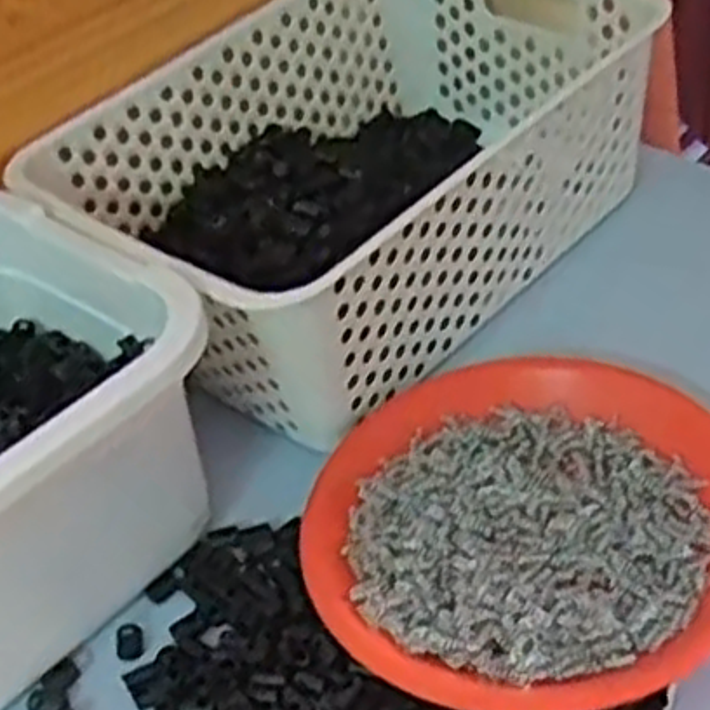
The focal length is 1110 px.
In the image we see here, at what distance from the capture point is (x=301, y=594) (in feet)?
1.545

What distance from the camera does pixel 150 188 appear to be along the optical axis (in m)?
0.628

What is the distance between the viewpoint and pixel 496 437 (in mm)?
518

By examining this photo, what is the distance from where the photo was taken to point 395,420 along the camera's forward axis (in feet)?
1.751

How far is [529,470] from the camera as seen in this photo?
0.505 meters

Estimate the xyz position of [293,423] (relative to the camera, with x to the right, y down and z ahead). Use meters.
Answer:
(-0.029, 0.034, 0.541)

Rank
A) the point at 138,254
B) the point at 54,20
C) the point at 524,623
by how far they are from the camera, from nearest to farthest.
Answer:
1. the point at 524,623
2. the point at 138,254
3. the point at 54,20

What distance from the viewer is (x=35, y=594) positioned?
0.461 metres

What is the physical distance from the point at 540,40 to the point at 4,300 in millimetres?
334

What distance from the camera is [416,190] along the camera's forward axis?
627 mm

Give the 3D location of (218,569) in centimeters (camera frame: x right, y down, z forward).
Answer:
(-6.1, 9.7, 49.9)

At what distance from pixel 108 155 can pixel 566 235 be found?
24.6cm

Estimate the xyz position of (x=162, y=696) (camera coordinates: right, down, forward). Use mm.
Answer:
(-79, 140, 450)

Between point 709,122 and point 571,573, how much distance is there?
1.117 m

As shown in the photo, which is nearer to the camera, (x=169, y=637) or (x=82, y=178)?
(x=169, y=637)

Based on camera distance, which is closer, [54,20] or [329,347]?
[329,347]

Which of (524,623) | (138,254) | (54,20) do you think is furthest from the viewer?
(54,20)

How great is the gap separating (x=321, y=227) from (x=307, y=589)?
8.19 inches

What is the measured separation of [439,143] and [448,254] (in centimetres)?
18.9

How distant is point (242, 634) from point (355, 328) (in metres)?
0.143

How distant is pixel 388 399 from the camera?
0.543 meters

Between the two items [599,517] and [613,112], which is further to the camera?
[613,112]

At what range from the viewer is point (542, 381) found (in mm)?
534
